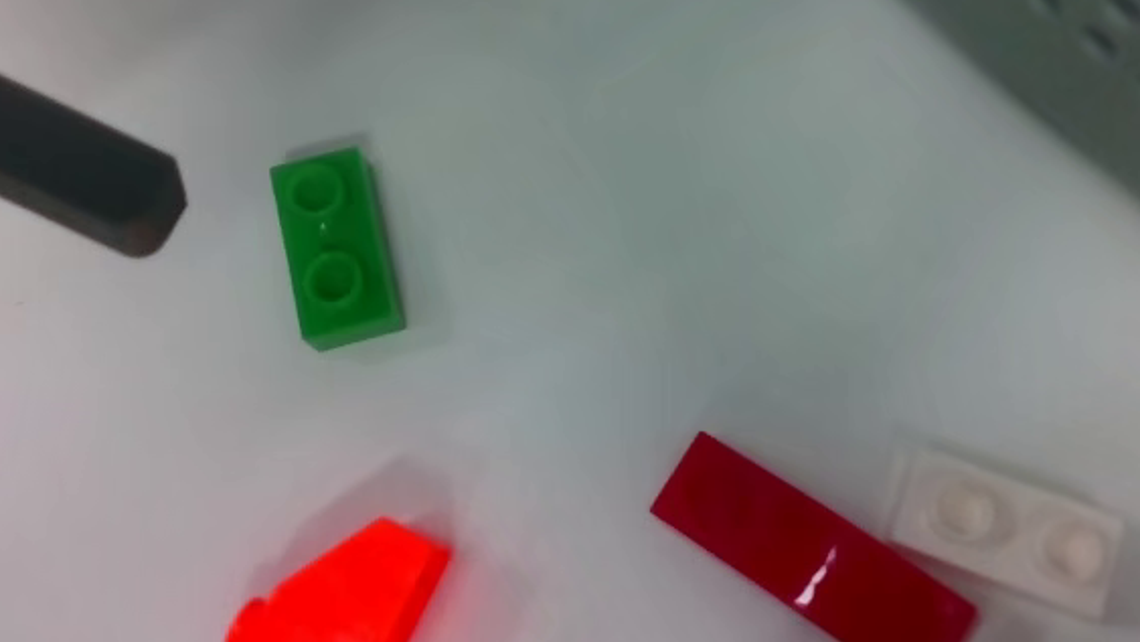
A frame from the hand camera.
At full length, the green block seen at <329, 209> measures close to 3.2 cm.
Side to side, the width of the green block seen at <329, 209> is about 1.6 cm.
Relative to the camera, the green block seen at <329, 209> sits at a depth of 20.4 cm.
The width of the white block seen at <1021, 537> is 1.5 cm.
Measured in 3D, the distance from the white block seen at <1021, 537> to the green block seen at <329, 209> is 12.0 cm.
